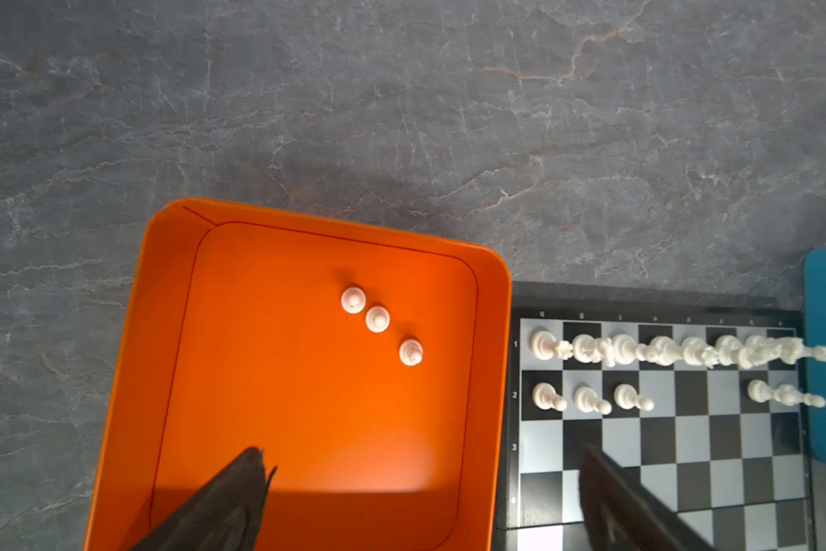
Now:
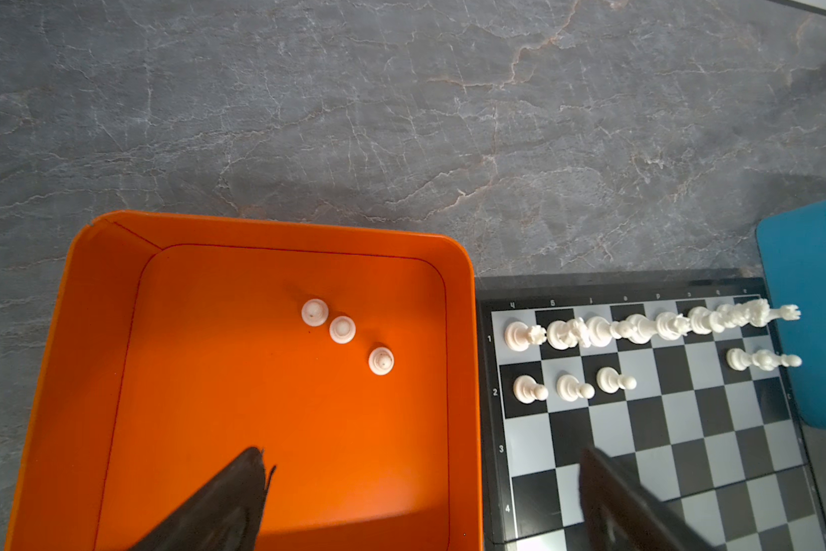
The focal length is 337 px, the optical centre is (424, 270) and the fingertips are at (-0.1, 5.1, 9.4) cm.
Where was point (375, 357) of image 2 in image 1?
[405, 348]
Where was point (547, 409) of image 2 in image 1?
[562, 416]
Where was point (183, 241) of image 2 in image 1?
[236, 220]
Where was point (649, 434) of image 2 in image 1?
[657, 451]
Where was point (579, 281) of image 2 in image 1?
[610, 295]
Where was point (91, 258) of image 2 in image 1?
[162, 239]
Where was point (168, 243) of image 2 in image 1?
[222, 221]
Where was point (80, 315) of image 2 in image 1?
[152, 290]
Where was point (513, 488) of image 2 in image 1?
[521, 483]
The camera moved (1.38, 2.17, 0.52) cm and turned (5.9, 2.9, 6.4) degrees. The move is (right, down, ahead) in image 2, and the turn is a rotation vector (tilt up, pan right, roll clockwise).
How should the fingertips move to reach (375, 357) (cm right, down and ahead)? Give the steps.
Match in image 1: (405, 348)
Lens distortion: small
With the camera's turn undone = (405, 348) rotated by (-5.9, -2.9, -6.4) degrees = (398, 389)
Disparity in y = 389 - 357 = 32 px
Pixels from centre = 389 - 270 = 119 px
Depth = (focal length * move down - pixels from centre * move ahead) / disparity = (337 * 2.17 - 119 * 0.52) / 32 = (731.29 - 61.88) / 32 = 669.41 / 32 = 20.9 cm
Right of the camera: about -3.0 cm
Down from the camera: about 5.0 cm
Offset = (right, down, depth) - fingertips = (-3.0, 5.0, 20.9) - (-0.1, 5.1, 9.4) = (-2.9, -0.1, 11.5) cm
If I closed now, would that point be between the fingertips? no
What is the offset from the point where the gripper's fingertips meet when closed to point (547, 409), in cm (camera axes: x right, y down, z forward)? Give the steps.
Match in image 1: (562, 416)
Lens distortion: small
With the camera's turn undone = (562, 416) rotated by (-5.9, -2.9, -6.4) degrees = (566, 439)
Disparity in y = 439 - 409 = 30 px
Pixels from centre = 439 - 270 = 169 px
Depth = (focal length * move down - pixels from centre * move ahead) / disparity = (337 * 2.17 - 169 * 0.52) / 30 = (731.29 - 87.88) / 30 = 643.41 / 30 = 21.4 cm
Right of the camera: about 7.9 cm
Down from the camera: about 8.2 cm
Offset = (right, down, depth) - fingertips = (7.9, 8.2, 21.4) - (-0.1, 5.1, 9.4) = (8.0, 3.1, 12.0) cm
If I closed now, would that point be between the fingertips? no
